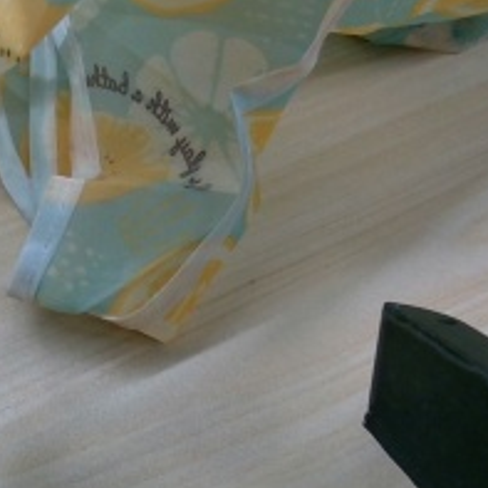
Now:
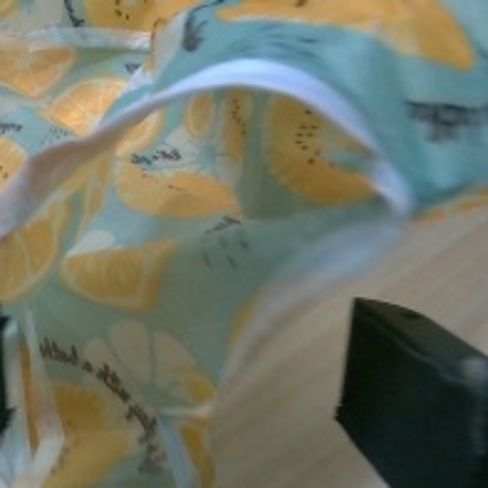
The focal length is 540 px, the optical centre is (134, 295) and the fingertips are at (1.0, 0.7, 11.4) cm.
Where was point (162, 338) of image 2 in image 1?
[235, 45]
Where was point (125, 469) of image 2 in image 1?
[169, 186]
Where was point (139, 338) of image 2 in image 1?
[207, 49]
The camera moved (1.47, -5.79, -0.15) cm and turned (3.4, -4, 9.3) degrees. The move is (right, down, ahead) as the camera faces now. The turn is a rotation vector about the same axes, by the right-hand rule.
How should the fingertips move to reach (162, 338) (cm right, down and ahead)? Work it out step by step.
Same point in image 1: (235, 45)
Lens distortion: small
With the camera's turn undone = (235, 45) rotated by (-3.4, 4, -9.3) degrees = (232, 64)
Parallax in y = 64 - 338 = -274 px
Pixels from centre = 64 - 295 = -231 px
Depth = (focal length · move down - pixels from centre · move ahead) / parallax = (540 · (-5.79) - (-231) · (-0.15)) / (-274) = (-3126.6 - 34.65) / (-274) = -3161.25 / (-274) = 11.5 cm
Right of the camera = (x - centre x) · depth / focal length = (162 - 134) · 11.5 / 540 = 0.6 cm
Down from the camera = (y - centre y) · depth / focal length = (338 - 295) · 11.5 / 540 = 0.9 cm
From the fingertips = (right, down, depth) - fingertips = (0.6, 0.9, 11.5) - (1.0, 0.7, 11.4) = (-0.4, 0.2, 0.1) cm
Between the fingers? yes
